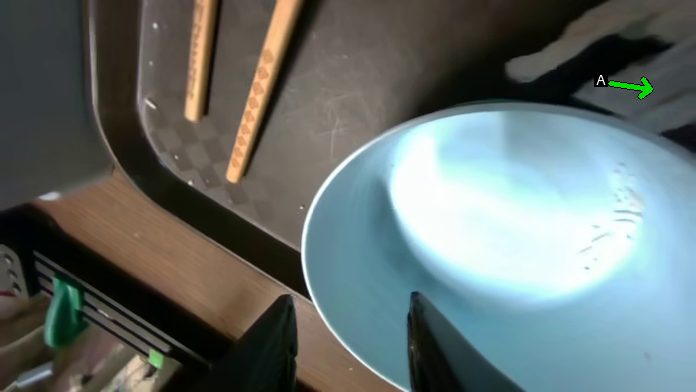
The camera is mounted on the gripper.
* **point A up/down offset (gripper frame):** up by 6 cm
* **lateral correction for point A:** right
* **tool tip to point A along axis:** 4 cm
